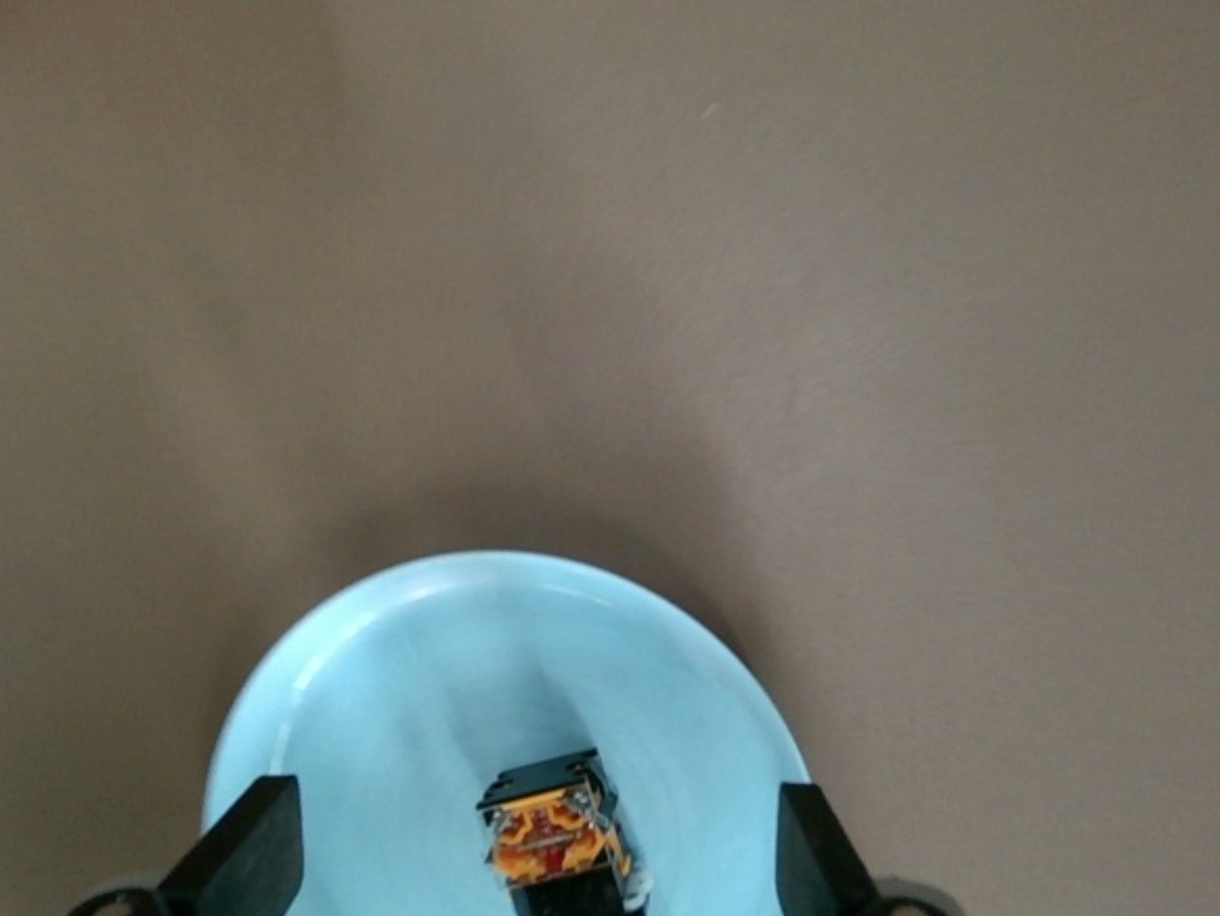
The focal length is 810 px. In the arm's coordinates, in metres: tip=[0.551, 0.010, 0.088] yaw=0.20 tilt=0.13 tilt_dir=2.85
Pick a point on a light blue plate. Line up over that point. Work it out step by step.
Light blue plate: at (449, 671)
Going straight down, the gripper lands at: (592, 693)
Offset right in the picture ≈ -0.043 m
Offset up in the picture ≈ 0.006 m
Picture right, in the arm's axes = (cos(yaw), sin(yaw)) = (cos(0.20), sin(0.20)) = (0.980, 0.199)
Picture up, in the arm's axes = (-sin(yaw), cos(yaw)) = (-0.199, 0.980)
Move = offset right × picture right + offset up × picture up = -0.043 × (0.980, 0.199) + 0.006 × (-0.199, 0.980) = (-0.043, -0.003) m
Target = tip + move = (0.551, 0.010) + (-0.043, -0.003) = (0.508, 0.007) m
Distance to move = √((-0.043)² + (-0.003)²) = 0.043 m
Lined up already (within 0.02 m)? 0.043 ≥ 0.02, so no
